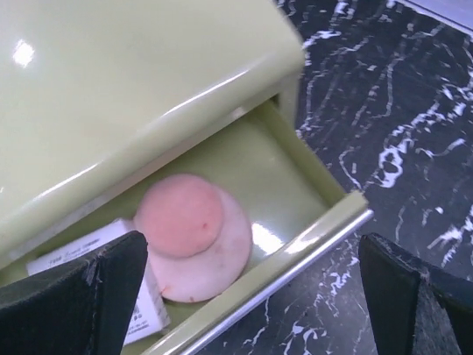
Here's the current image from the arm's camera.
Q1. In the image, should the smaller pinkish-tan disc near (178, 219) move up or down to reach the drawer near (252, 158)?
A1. up

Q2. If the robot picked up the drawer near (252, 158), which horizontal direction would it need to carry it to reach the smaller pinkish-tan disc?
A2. left

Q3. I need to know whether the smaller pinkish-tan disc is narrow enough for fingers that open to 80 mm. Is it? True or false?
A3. true

